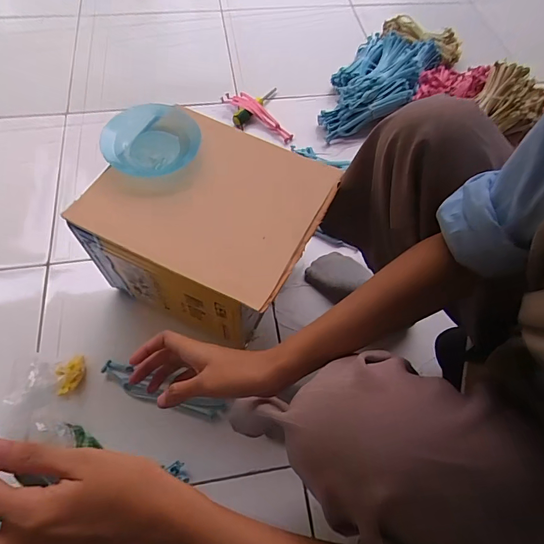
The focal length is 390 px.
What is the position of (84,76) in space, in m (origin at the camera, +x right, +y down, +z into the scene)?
(-0.594, -0.620, 1.234)

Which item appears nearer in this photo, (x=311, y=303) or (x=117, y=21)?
(x=311, y=303)

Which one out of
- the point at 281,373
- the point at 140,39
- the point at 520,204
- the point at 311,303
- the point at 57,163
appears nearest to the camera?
the point at 520,204

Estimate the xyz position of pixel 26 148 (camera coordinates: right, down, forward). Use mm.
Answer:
(-588, -295, 938)

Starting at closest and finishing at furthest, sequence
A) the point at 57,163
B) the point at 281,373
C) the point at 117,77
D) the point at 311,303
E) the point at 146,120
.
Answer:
1. the point at 281,373
2. the point at 146,120
3. the point at 311,303
4. the point at 57,163
5. the point at 117,77

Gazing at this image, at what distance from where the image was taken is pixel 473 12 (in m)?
1.57

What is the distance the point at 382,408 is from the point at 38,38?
51.32 inches

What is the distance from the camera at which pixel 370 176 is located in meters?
0.47

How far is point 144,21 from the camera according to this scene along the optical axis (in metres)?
1.05

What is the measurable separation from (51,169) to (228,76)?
0.73m

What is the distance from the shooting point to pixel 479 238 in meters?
0.32

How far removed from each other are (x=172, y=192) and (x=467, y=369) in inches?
17.88

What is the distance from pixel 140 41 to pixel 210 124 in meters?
0.81

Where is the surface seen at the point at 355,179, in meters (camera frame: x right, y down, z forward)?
(0.104, -0.116, 0.490)

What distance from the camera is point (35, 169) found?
100.6cm

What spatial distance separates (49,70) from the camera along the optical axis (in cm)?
117.7

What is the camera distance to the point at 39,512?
0.22 metres

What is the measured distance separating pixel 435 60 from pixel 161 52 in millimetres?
795

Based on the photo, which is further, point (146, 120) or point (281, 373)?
point (146, 120)

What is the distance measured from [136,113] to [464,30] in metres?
1.67

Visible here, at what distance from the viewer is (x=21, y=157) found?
96.1cm

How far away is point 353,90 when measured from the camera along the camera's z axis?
848 millimetres
